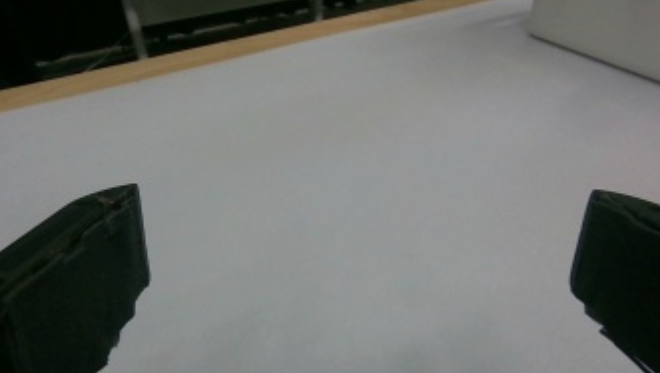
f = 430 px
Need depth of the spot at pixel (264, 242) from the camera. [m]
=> 0.231 meters
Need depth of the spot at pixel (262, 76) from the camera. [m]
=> 0.387 meters
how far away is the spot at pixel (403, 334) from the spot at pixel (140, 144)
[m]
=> 0.221 meters
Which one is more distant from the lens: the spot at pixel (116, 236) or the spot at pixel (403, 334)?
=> The spot at pixel (403, 334)
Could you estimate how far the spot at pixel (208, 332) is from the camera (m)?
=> 0.189 meters
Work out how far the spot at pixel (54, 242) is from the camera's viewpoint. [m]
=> 0.064 meters
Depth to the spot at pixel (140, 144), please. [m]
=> 0.302 meters
